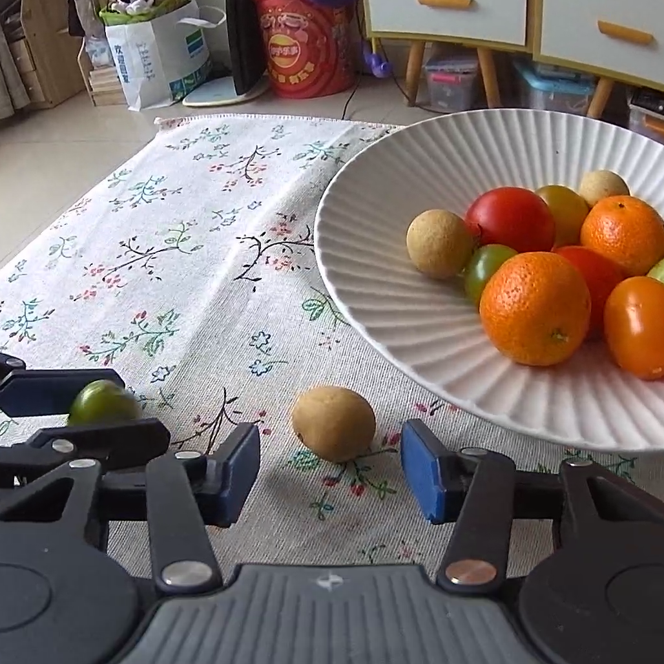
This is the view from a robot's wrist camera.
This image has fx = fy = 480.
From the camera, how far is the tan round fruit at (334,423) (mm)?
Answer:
The depth is 147 millimeters.
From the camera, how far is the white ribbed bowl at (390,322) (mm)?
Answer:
The depth is 151 millimeters.
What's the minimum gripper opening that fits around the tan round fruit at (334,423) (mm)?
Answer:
28 millimeters or so.
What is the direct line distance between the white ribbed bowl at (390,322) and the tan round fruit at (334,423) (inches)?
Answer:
About 1.4 inches, straight-line.
